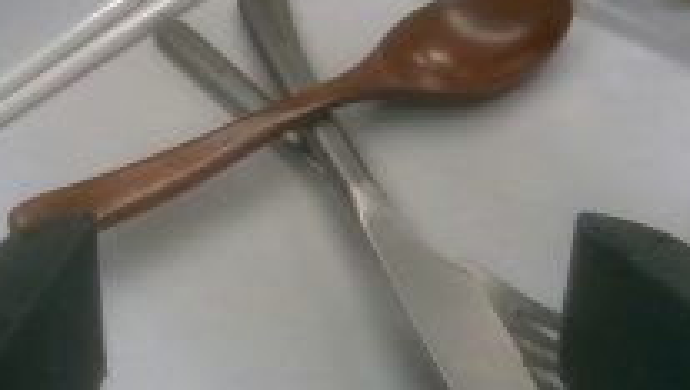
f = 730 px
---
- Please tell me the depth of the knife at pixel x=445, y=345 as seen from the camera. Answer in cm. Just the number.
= 17.1
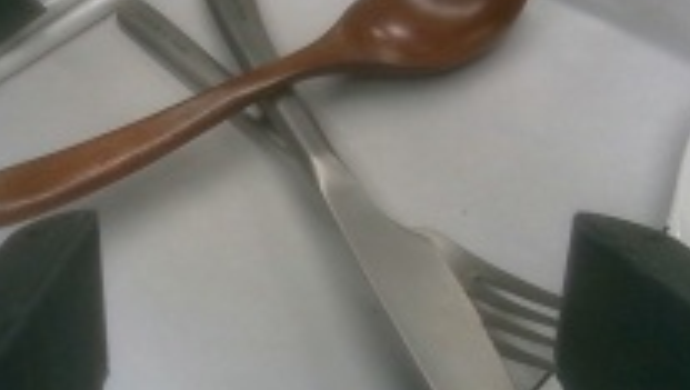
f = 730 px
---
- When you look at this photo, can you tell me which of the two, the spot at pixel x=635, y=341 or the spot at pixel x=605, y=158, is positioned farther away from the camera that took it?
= spot at pixel x=605, y=158
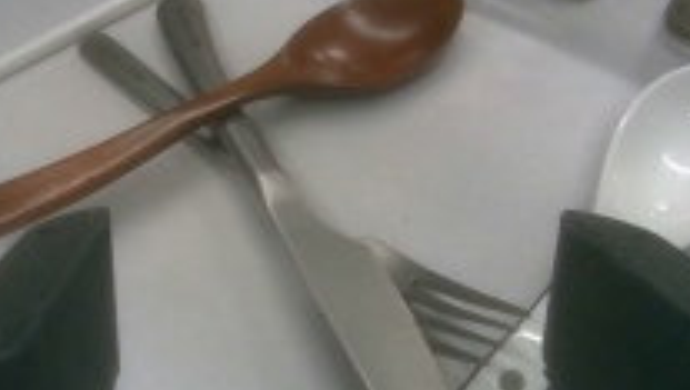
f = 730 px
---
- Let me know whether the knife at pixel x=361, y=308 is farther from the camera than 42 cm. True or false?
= false
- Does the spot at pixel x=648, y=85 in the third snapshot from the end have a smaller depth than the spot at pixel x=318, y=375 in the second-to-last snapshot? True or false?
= false
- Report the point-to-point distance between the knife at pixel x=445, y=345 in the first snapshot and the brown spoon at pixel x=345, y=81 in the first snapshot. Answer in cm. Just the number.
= 8.4
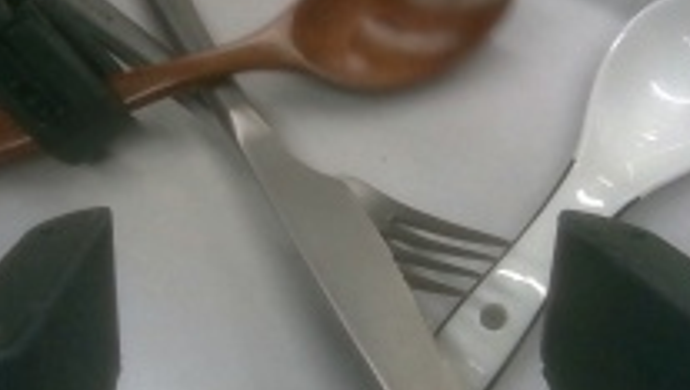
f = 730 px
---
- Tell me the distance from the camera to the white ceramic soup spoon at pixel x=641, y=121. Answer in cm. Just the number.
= 20.3
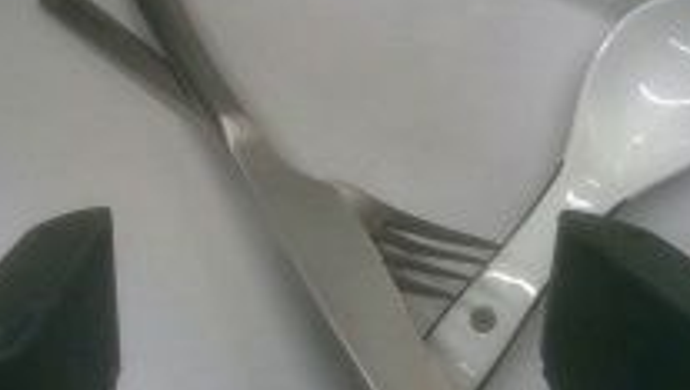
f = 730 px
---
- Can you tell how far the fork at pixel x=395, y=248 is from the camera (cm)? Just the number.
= 19.0
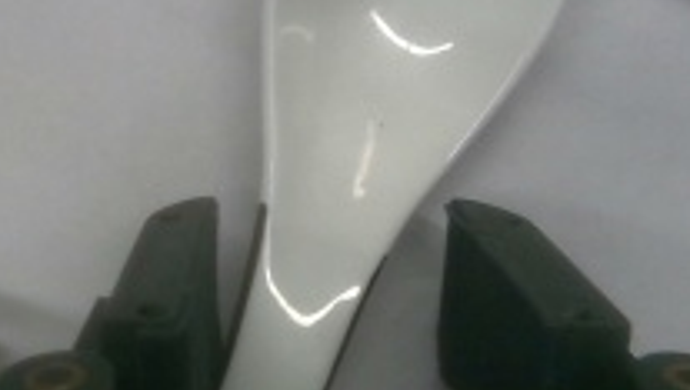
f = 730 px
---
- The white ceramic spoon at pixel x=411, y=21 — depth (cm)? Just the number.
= 8.9
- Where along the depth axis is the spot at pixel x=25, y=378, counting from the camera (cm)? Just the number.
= 6.3
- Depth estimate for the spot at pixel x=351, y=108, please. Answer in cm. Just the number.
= 8.9
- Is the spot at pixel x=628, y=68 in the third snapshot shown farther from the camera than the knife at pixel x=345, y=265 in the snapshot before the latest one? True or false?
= true
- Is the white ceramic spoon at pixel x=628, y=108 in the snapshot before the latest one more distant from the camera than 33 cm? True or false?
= false
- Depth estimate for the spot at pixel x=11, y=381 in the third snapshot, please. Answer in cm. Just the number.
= 6.5
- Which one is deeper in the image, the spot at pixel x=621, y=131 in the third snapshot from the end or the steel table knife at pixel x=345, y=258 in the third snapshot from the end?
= spot at pixel x=621, y=131 in the third snapshot from the end
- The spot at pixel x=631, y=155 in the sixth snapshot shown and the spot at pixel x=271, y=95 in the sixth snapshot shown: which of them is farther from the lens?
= spot at pixel x=631, y=155 in the sixth snapshot shown
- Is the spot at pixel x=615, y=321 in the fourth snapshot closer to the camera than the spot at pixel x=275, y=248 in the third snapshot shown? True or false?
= true
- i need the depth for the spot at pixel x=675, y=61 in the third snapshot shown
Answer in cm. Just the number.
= 25.1
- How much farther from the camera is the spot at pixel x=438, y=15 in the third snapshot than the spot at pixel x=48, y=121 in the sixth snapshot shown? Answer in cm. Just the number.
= 13.5
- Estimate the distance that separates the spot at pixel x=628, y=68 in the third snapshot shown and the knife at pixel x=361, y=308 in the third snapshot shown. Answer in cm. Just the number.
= 13.1
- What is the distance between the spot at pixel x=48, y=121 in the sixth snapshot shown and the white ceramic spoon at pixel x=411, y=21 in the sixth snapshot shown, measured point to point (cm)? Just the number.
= 5.9
